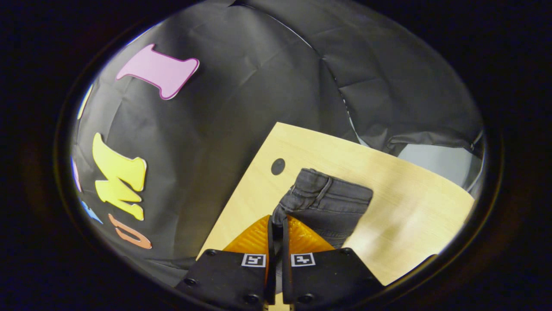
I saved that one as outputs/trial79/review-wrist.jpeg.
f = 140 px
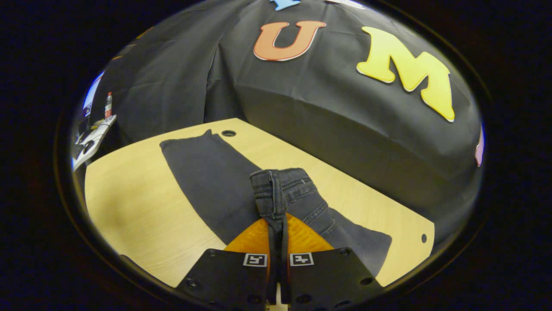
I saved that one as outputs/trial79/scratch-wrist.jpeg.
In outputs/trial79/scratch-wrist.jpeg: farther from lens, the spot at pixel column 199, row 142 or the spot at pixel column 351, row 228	the spot at pixel column 199, row 142
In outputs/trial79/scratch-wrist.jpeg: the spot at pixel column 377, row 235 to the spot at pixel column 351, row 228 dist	79 mm
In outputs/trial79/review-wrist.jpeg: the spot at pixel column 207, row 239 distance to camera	525 mm
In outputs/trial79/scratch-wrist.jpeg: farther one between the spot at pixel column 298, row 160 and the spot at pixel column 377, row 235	the spot at pixel column 298, row 160
